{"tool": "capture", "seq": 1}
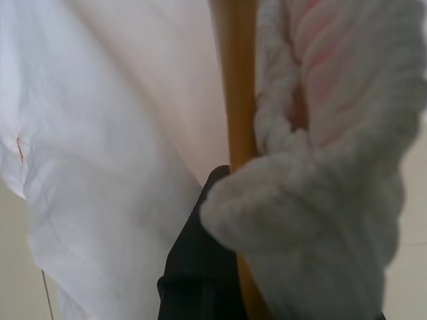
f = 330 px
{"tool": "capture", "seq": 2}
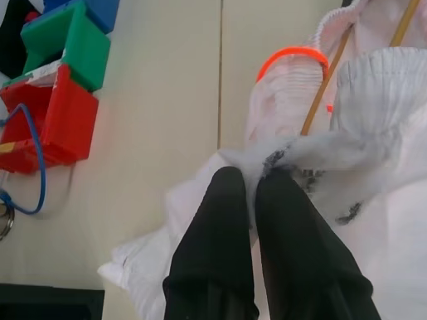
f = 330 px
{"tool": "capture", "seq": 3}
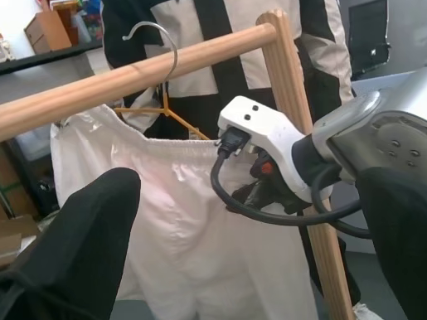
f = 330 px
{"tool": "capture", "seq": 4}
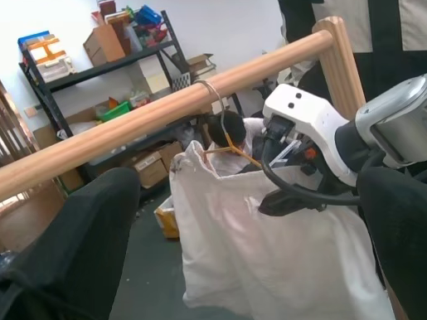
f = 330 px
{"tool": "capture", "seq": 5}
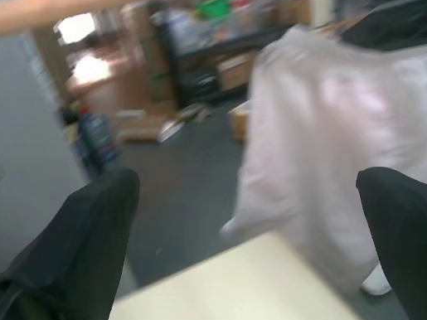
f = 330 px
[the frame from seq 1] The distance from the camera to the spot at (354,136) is three inches.
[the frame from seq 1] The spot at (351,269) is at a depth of three inches.
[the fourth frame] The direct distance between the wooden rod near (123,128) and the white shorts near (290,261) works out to eleven inches.
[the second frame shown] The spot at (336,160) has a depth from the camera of four inches.
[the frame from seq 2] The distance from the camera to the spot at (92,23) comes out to twenty-one inches.
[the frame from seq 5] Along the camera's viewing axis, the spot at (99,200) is three inches out.
